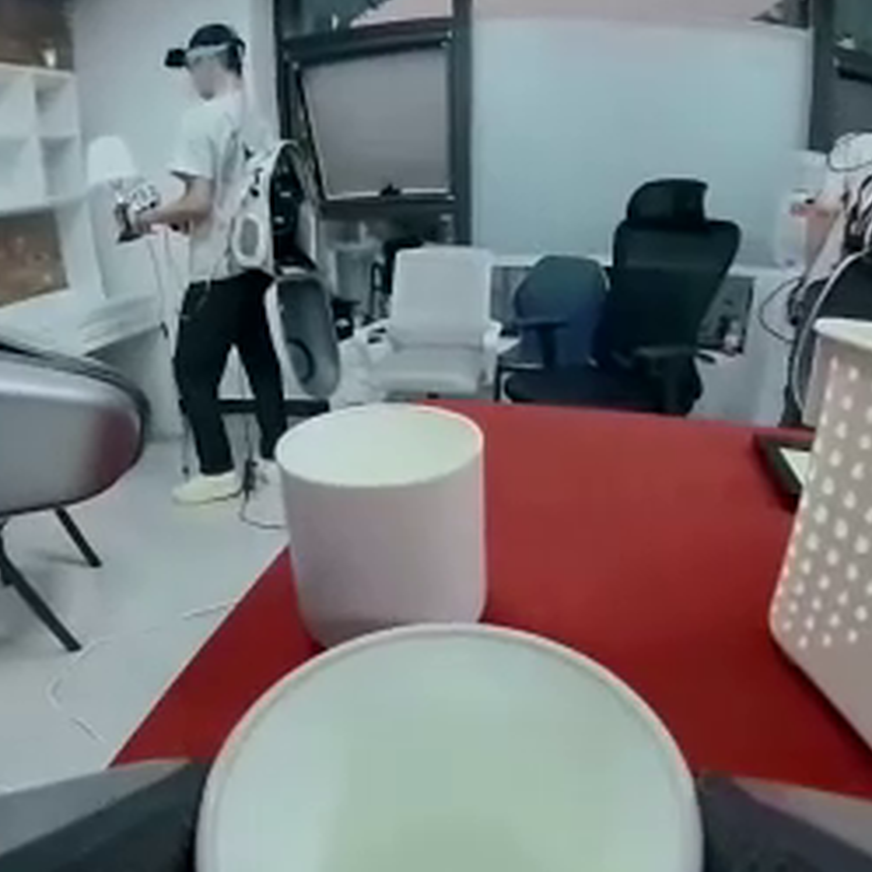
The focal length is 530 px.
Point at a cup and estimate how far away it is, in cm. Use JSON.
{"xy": [376, 485], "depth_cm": 17.2}
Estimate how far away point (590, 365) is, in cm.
193.5
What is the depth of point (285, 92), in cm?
220.6
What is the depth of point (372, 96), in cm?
223.4
